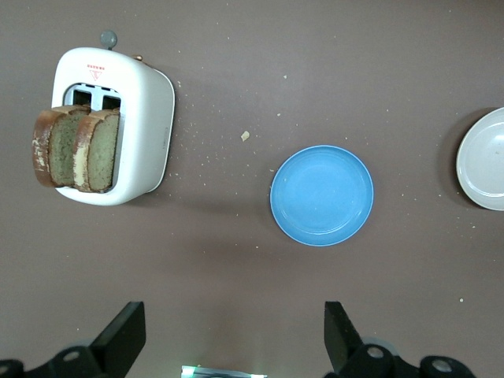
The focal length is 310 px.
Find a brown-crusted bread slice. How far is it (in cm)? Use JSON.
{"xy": [55, 130], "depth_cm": 36.7}
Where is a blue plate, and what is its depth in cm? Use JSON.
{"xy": [320, 198], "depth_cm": 60.7}
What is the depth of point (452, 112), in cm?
57.4
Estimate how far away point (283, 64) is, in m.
0.562
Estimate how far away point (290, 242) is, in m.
0.629
